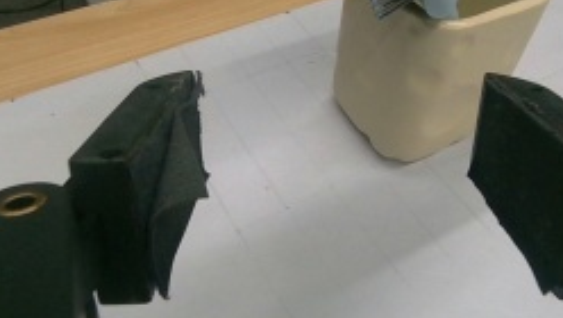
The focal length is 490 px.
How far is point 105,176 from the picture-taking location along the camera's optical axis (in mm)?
78

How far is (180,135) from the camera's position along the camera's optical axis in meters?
0.101

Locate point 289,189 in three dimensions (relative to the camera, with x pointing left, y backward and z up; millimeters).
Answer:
(-5, -283, -17)

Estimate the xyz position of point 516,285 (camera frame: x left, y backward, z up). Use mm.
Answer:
(-123, -252, -66)

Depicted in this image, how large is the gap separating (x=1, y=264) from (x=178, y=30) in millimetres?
347

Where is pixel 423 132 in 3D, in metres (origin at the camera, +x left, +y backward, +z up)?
(-0.078, -0.264, 0.014)

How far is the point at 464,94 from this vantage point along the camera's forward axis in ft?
0.815

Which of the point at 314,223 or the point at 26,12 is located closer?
the point at 314,223

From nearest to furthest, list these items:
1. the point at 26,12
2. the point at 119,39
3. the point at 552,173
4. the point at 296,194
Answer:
the point at 552,173 < the point at 296,194 < the point at 119,39 < the point at 26,12

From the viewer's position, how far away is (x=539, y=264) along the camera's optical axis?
0.089 metres

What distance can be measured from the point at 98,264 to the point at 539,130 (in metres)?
0.080

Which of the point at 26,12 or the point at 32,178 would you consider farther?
the point at 26,12

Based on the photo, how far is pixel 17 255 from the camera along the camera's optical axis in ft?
0.216

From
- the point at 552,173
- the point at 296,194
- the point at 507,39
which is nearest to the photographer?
the point at 552,173

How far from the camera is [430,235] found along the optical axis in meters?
0.268

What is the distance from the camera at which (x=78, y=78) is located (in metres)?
0.329

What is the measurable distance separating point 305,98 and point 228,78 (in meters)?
0.054

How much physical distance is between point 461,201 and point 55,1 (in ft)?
4.780

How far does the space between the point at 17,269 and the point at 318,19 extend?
0.340 metres

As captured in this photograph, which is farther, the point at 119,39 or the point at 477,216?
the point at 119,39

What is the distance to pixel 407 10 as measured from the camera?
8.43 inches

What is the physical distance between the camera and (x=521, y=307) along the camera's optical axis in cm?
24.5

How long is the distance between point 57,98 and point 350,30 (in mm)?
189
